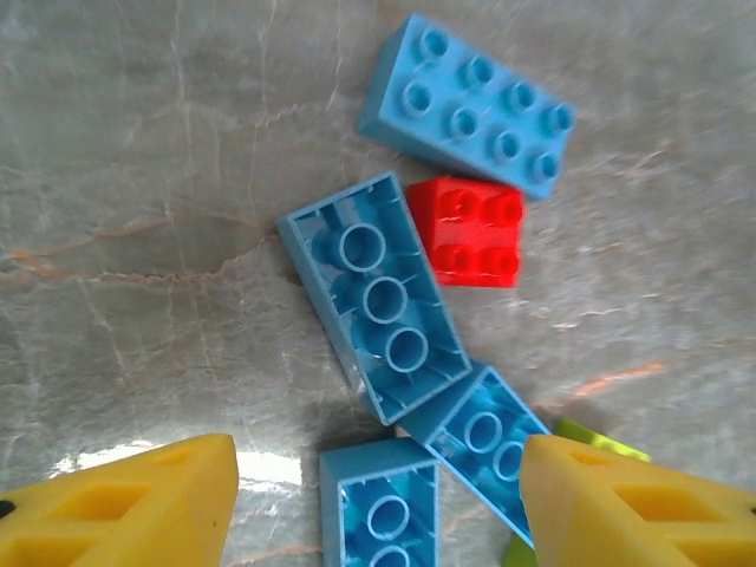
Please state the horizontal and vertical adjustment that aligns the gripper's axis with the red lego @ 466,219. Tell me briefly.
Shift 25 millimeters to the right and 30 millimeters up.
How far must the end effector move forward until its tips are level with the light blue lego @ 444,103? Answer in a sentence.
Along the tool axis, the light blue lego @ 444,103 sits beyond the tool tip by 74 millimeters.
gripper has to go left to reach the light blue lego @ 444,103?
no
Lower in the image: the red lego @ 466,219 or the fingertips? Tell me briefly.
The fingertips are lower in the image.
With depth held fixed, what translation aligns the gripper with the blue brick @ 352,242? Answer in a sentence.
The horizontal and vertical correction to target the blue brick @ 352,242 is 7 millimeters to the left and 27 millimeters up.
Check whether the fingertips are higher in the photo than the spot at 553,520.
Yes.
